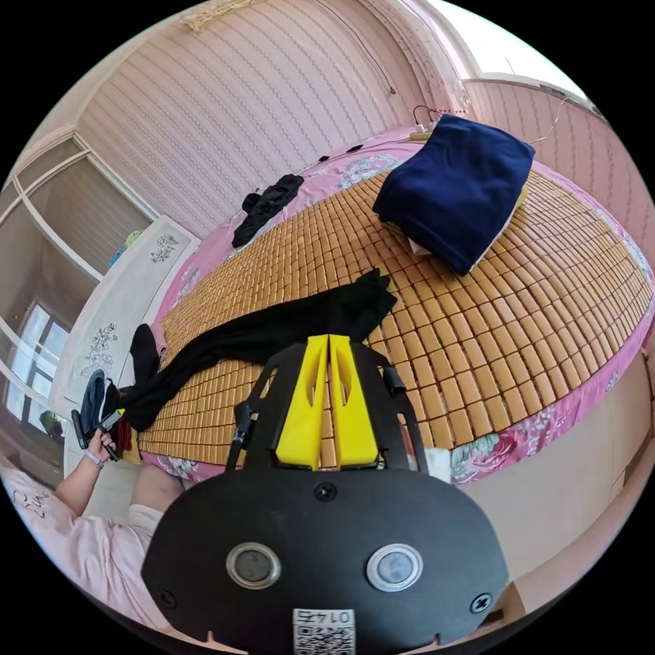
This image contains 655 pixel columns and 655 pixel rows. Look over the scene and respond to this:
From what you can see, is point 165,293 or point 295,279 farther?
point 165,293

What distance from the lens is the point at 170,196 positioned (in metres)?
1.268

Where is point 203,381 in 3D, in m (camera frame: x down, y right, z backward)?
(0.136, -0.323, -0.439)

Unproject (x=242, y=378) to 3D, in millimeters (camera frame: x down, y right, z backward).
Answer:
(103, -175, -374)

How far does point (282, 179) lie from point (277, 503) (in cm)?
145.2

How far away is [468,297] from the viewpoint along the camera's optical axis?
0.785 feet

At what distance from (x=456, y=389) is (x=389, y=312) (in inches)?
5.73

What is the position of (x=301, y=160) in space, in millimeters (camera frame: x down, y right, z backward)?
(-1381, -212, -1297)

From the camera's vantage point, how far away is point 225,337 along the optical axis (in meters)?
0.447

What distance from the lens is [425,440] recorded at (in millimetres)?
184

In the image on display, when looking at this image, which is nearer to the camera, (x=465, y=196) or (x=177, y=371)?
(x=465, y=196)

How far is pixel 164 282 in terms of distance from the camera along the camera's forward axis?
1233 mm

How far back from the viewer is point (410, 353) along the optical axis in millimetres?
245

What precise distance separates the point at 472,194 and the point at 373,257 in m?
0.215

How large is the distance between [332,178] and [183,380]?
102.7cm

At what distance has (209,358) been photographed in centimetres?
45.0

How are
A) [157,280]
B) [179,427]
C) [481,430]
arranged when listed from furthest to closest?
[157,280] > [179,427] > [481,430]

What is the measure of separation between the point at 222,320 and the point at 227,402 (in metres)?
0.281

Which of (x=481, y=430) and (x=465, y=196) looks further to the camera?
(x=465, y=196)

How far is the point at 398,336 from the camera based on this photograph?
10.45 inches

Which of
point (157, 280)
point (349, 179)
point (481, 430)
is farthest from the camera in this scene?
point (157, 280)

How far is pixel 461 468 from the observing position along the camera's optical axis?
157mm

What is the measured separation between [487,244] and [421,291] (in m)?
0.126
